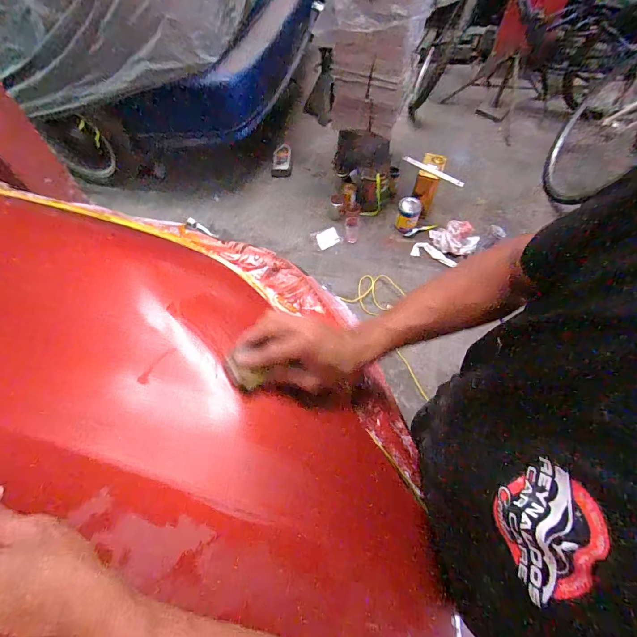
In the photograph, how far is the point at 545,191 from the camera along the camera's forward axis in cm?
182.8

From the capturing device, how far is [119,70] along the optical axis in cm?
145.2

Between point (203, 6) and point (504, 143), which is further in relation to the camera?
point (504, 143)

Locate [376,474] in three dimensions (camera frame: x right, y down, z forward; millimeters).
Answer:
(68, 184, 419)

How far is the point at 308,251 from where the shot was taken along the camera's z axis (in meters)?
1.768

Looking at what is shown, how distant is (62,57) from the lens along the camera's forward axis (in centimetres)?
141.3

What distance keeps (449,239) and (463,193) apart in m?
0.255

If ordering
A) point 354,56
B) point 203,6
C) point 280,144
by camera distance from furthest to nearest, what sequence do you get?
point 280,144 → point 354,56 → point 203,6

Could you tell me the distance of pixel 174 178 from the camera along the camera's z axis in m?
1.857

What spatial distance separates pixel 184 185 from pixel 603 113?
214.4 centimetres

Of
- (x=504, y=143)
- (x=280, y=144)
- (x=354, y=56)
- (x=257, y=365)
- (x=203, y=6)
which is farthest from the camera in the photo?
(x=504, y=143)

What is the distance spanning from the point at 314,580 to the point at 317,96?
6.348 ft

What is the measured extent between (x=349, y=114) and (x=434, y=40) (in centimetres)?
80.4

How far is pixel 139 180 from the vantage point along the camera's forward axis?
179.9cm

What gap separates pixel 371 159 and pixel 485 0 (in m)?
1.063

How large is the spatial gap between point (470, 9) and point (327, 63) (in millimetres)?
979

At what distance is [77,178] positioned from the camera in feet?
5.423

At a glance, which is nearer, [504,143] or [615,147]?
[615,147]

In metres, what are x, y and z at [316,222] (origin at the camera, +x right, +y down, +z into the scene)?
(-0.010, -0.484, 1.791)

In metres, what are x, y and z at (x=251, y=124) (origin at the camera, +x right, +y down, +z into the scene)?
(-0.342, -0.984, 1.804)

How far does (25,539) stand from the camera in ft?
0.829

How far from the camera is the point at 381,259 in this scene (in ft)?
5.714

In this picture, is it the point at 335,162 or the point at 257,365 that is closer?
the point at 257,365
